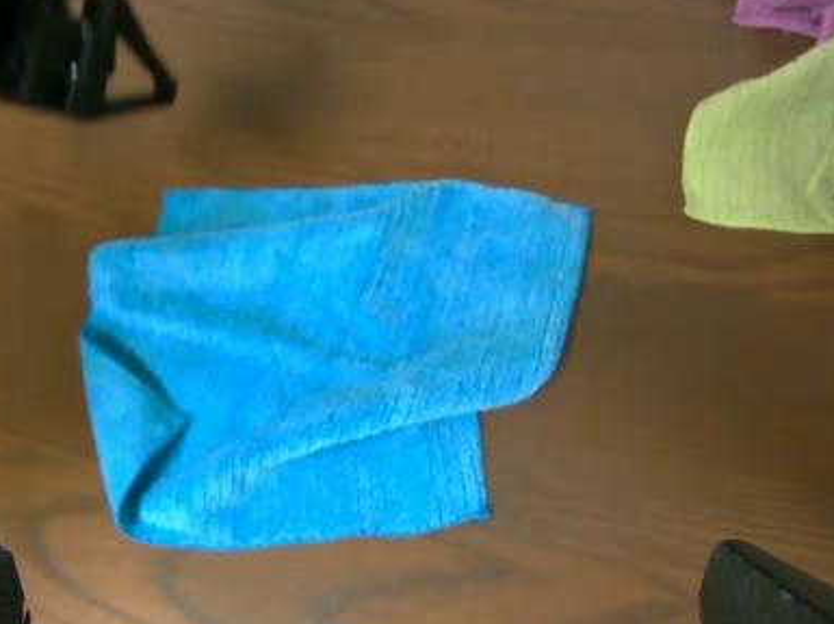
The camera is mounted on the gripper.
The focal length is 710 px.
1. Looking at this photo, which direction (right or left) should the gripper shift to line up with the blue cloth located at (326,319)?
Left
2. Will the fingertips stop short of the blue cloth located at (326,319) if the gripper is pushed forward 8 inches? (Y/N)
Y
